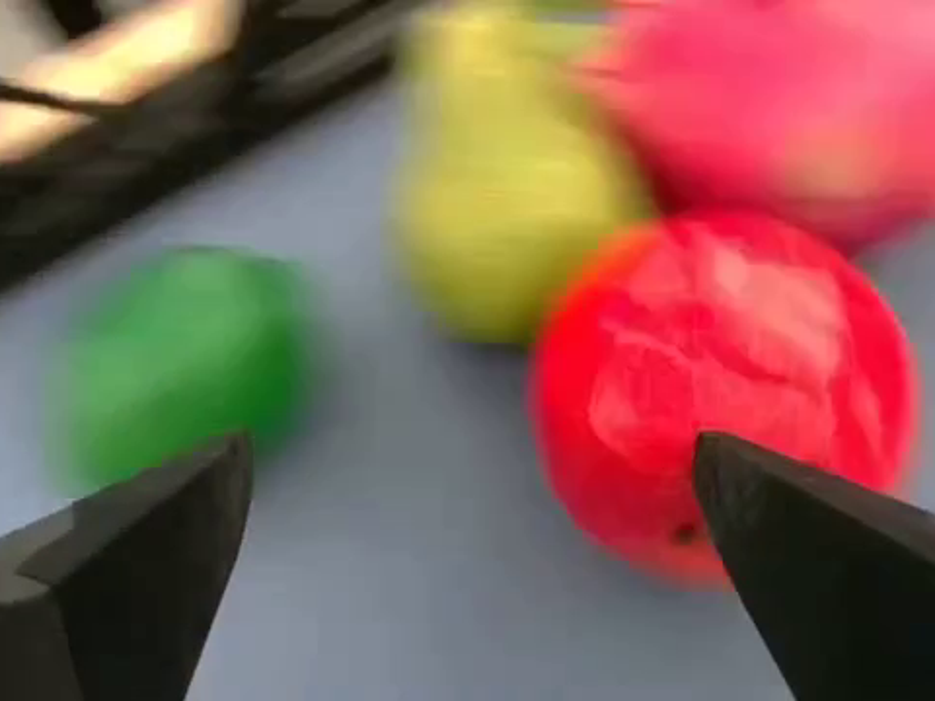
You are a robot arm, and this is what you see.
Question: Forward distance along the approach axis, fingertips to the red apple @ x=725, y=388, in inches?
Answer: roughly 0.8 inches

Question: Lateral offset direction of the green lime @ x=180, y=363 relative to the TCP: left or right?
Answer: left

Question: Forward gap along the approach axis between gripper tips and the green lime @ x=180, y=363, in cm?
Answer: roughly 6.5 centimeters

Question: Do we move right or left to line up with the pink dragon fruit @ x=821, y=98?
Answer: right

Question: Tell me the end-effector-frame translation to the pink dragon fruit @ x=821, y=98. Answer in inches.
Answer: right: 3.8 inches / up: 2.5 inches / forward: 3.2 inches

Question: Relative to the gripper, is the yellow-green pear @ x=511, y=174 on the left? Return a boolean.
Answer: false

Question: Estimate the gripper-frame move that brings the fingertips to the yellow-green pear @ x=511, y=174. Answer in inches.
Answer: right: 0.6 inches / up: 1.7 inches / forward: 3.2 inches

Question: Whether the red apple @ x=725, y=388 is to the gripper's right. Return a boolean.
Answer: true

